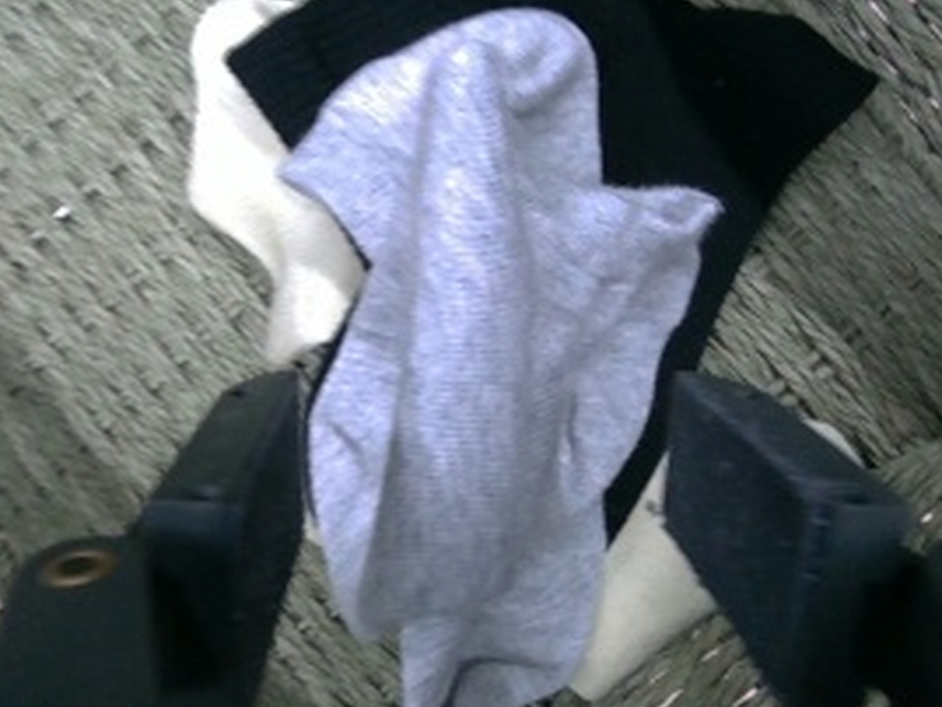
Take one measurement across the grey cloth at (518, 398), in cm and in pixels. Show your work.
Actual size ≈ 13.9 cm
Opposite edges: (485, 16), (544, 693)
Size in pixels = √((544 − 485)² + (693 − 16)²) = 680 px
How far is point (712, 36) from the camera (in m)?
0.172
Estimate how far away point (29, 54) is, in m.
0.204
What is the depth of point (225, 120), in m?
0.183
